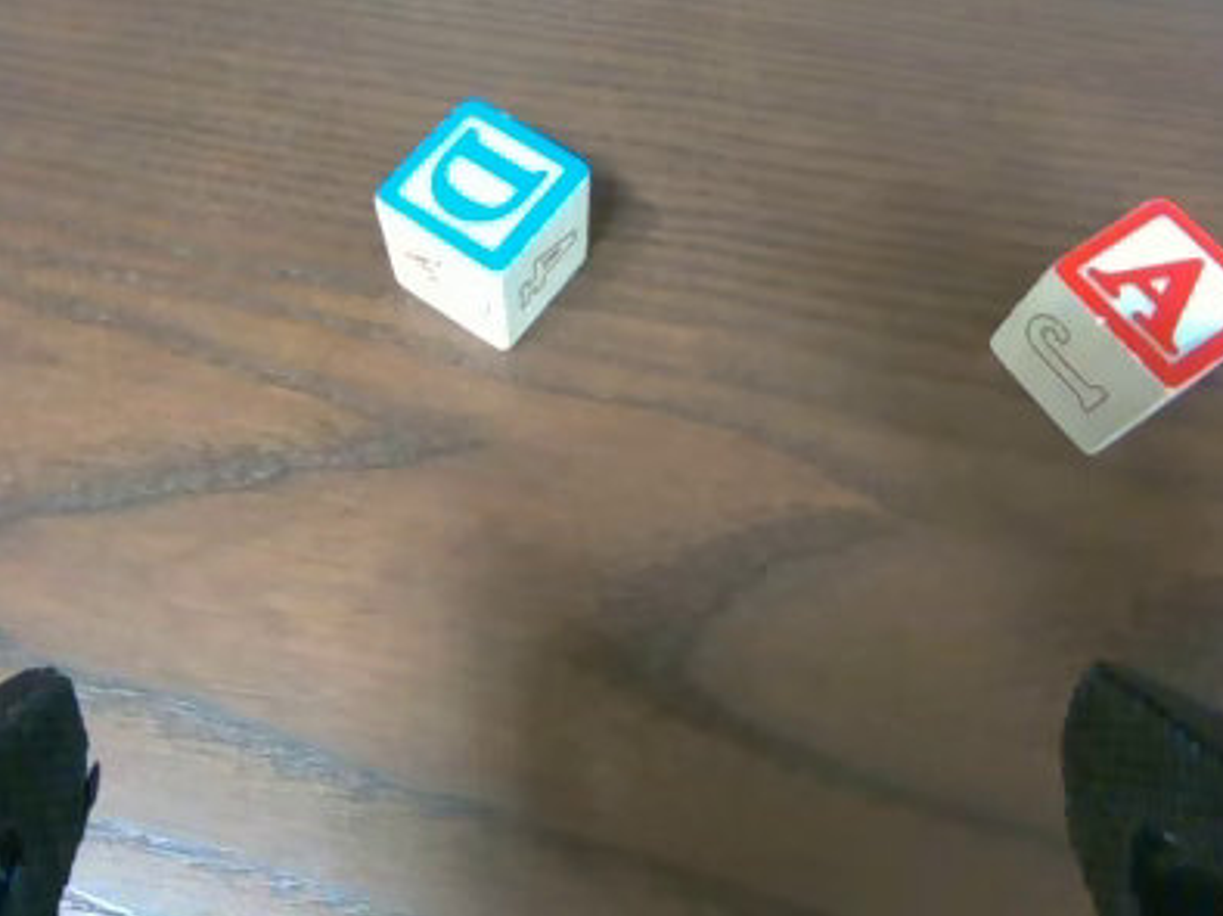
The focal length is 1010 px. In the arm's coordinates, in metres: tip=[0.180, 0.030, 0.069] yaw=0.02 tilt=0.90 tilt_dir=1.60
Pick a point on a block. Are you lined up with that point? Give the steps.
Block: at (1143, 318)
Going straight down, the gripper lands at: (562, 808)
Gap right in the image ~ 0.100 m
Gap up in the image ~ 0.076 m
Image right, in the arm's axes = (cos(yaw), sin(yaw)) = (cos(0.02), sin(0.02)) = (1.000, 0.020)
Image up, in the arm's axes = (-sin(yaw), cos(yaw)) = (-0.020, 1.000)
Move = gap right * image right + gap up * image up = 0.100 * (1.000, 0.020) + 0.076 * (-0.020, 1.000) = (0.098, 0.078) m
New position = tip + move = (0.180, 0.030) + (0.098, 0.078) = (0.278, 0.108) m
Distance to move = sqrt(0.098**2 + 0.078**2) = 0.125 m
Lined up (within 0.02 m)? 0.125 >= 0.02, so no
